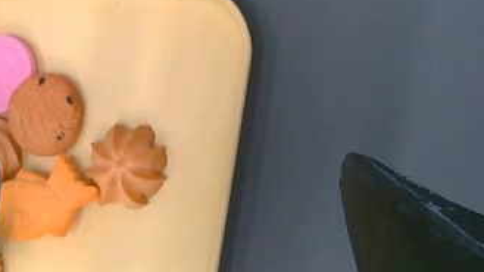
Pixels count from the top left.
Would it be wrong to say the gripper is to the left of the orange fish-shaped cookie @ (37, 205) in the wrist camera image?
yes
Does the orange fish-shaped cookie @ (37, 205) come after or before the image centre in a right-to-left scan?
after
